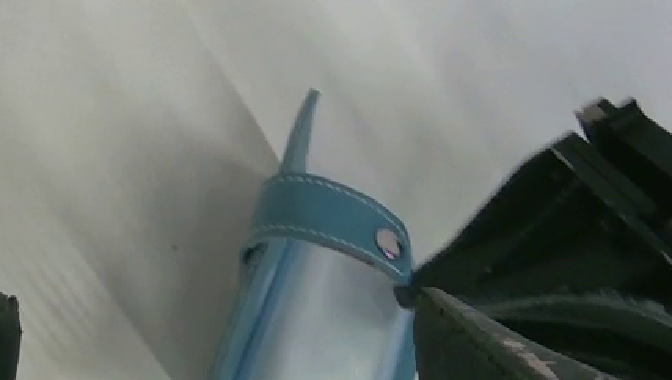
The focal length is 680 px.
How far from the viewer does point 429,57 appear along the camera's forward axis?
1.186 feet

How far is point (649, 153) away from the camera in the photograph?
0.734 ft

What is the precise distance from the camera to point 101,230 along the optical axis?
23.5 centimetres

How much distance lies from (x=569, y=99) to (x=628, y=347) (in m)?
0.238

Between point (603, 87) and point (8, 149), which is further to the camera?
point (603, 87)

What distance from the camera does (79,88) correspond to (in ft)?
0.792

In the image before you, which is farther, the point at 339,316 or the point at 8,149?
the point at 339,316

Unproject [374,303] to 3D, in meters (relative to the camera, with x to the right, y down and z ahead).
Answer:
(0.015, 0.047, 0.286)

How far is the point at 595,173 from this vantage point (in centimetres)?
23.2

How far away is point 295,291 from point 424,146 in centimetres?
11.9

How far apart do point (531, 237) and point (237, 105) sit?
0.410 feet

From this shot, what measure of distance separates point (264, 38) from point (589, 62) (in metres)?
0.237

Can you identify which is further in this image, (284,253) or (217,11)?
(217,11)

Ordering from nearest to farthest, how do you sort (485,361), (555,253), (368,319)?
1. (485,361)
2. (555,253)
3. (368,319)

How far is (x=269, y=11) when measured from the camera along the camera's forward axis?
305 mm

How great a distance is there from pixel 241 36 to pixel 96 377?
0.154 m

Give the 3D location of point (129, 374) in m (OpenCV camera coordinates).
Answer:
(-0.073, 0.065, 0.229)

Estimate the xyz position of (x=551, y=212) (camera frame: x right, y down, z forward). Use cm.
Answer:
(7.0, 0.8, 24.0)

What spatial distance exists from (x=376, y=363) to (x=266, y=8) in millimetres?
160

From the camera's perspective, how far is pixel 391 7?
35.3 centimetres

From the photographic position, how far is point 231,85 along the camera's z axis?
0.283 metres

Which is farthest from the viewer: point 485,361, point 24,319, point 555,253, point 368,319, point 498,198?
point 368,319

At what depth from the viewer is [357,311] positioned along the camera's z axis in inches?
11.09
